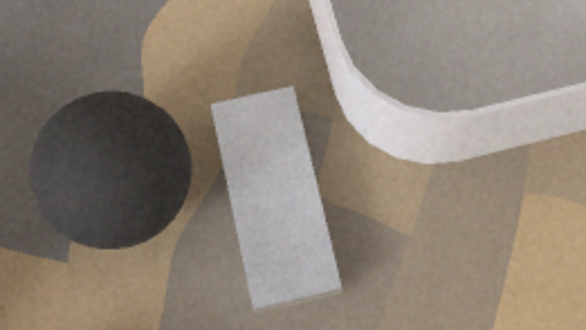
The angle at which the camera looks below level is 72 degrees.
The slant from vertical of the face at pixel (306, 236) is 90 degrees.
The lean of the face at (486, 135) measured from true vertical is 0 degrees.
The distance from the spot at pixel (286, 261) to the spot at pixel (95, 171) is 6 cm.
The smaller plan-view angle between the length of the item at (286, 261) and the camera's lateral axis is 77 degrees.
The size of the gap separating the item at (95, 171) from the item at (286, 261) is 1 cm.
